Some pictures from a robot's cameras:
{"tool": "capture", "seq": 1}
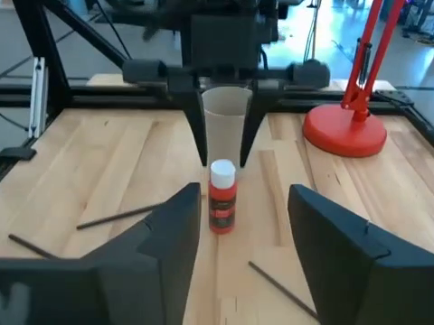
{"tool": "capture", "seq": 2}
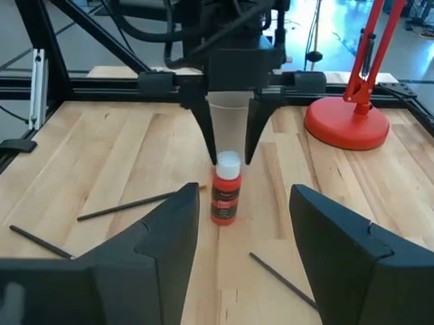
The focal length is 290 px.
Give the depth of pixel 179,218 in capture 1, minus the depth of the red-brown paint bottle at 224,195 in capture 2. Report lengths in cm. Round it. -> -26 centimeters
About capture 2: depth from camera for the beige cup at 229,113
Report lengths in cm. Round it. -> 36 centimeters
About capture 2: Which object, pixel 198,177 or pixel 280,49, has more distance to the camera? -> pixel 198,177
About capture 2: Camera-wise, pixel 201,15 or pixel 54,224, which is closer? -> pixel 201,15
